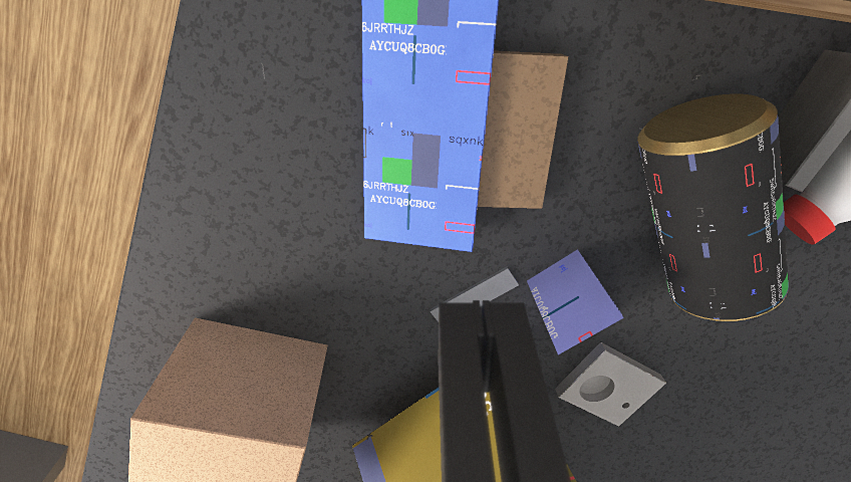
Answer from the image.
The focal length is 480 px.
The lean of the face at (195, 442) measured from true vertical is 90°.
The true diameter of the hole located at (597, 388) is 0.028 metres.
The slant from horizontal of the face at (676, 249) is 68°.
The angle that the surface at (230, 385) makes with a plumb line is 0°.
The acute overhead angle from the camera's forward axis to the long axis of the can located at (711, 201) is 18°.
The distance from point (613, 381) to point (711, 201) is 0.182 metres.
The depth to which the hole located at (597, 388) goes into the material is 0.009 metres.
